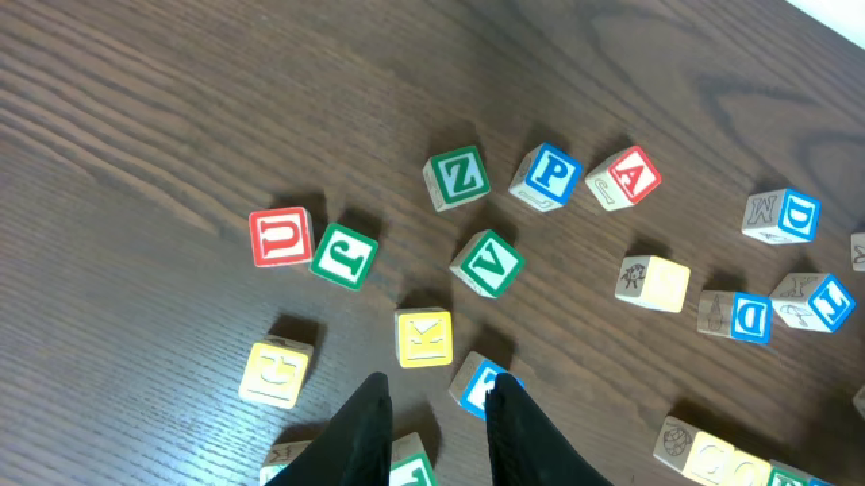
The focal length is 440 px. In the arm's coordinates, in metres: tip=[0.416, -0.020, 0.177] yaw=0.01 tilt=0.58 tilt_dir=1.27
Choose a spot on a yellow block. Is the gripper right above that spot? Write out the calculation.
Yellow block: pixel (425, 328)
Spot straight below the gripper: (375, 322)
Offset right in the image: about 0.026 m
Offset up in the image: about 0.000 m
Image right, in the arm's axes = (cos(yaw), sin(yaw)) = (cos(0.01), sin(0.01)) = (1.000, 0.010)
Image up, in the arm's axes = (-sin(yaw), cos(yaw)) = (-0.010, 1.000)
Move = offset right * image right + offset up * image up = 0.026 * (1.000, 0.010) + 0.000 * (-0.010, 1.000) = (0.026, 0.000) m
Goal = tip + move = (0.416, -0.020) + (0.026, 0.000) = (0.442, -0.020) m
Length of the move = sqrt(0.026^2 + 0.000^2) = 0.026 m
Lined up (within 0.02 m)? 0.026 >= 0.02, so no
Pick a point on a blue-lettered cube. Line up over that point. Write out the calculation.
Blue-lettered cube: pixel (781, 211)
Spot straight below the gripper: (375, 322)
Offset right in the image: about 0.271 m
Offset up in the image: about 0.076 m
Image right, in the arm's axes = (cos(yaw), sin(yaw)) = (cos(0.01), sin(0.01)) = (1.000, 0.010)
Image up, in the arm's axes = (-sin(yaw), cos(yaw)) = (-0.010, 1.000)
Move = offset right * image right + offset up * image up = 0.271 * (1.000, 0.010) + 0.076 * (-0.010, 1.000) = (0.270, 0.079) m
Goal = tip + move = (0.416, -0.020) + (0.270, 0.079) = (0.686, 0.059) m
Length of the move = sqrt(0.270^2 + 0.079^2) = 0.281 m
Lined up before the move (within 0.02 m)? 0.281 >= 0.02, so no
